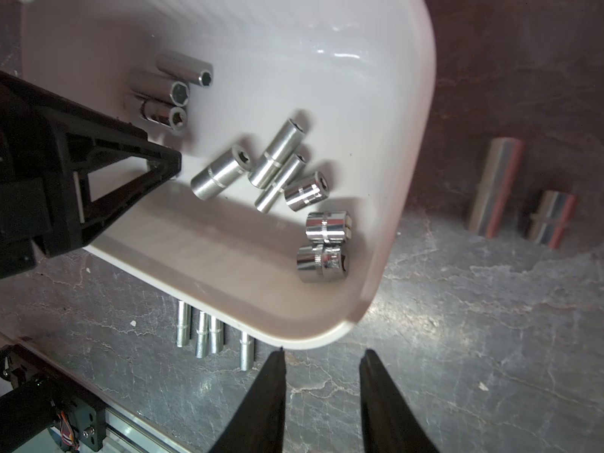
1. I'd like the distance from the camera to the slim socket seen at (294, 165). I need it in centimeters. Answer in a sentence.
The distance from the camera to the slim socket seen at (294, 165) is 17.2 cm.
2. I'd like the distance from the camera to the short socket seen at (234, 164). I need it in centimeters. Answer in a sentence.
The distance from the camera to the short socket seen at (234, 164) is 18.2 cm.
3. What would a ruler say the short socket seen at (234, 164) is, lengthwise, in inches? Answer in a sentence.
The actual length of the short socket seen at (234, 164) is close to 2.0 in.
